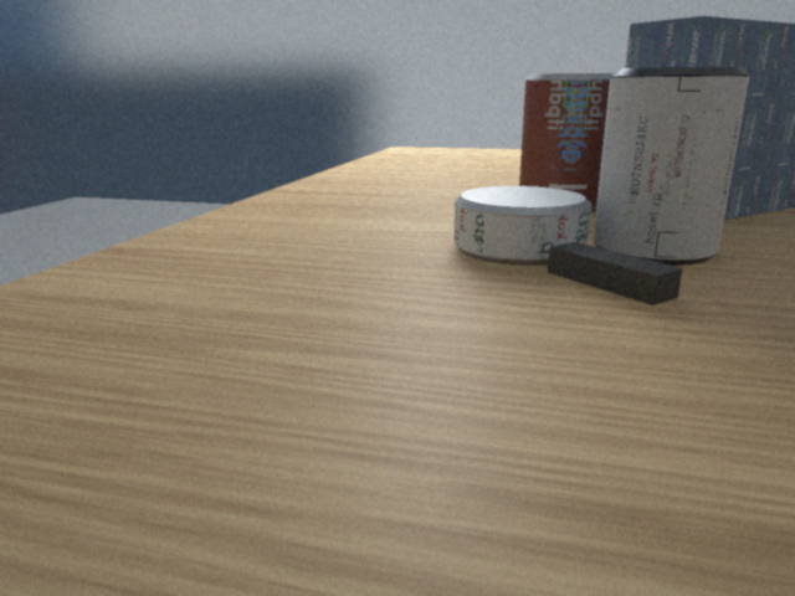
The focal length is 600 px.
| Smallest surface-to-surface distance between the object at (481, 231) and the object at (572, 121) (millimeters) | 81 mm |
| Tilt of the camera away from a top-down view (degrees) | 71 degrees |
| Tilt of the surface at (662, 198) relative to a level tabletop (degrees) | 90 degrees |
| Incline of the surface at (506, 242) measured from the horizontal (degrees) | 90 degrees |
